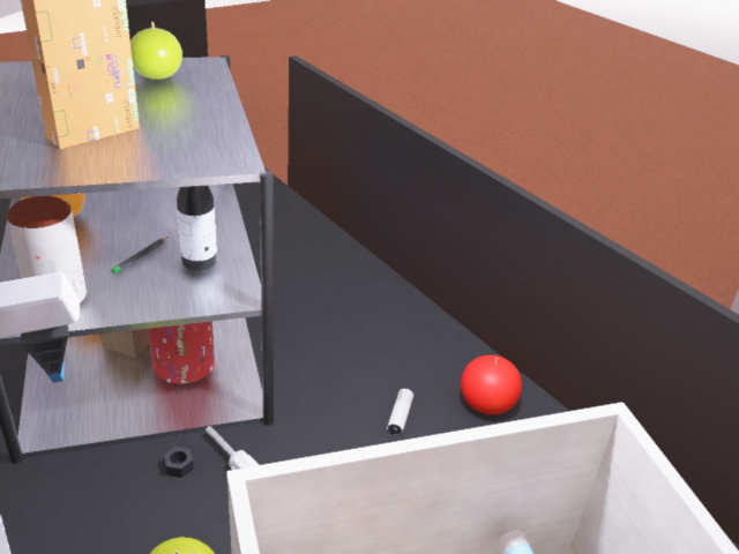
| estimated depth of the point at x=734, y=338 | 106.6 centimeters |
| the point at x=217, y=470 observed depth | 94.3 centimeters |
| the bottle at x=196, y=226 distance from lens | 92.5 centimeters |
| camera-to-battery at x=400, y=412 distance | 101.8 centimeters |
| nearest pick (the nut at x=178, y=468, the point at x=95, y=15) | The point at x=95, y=15 |
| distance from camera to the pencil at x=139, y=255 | 97.0 centimeters |
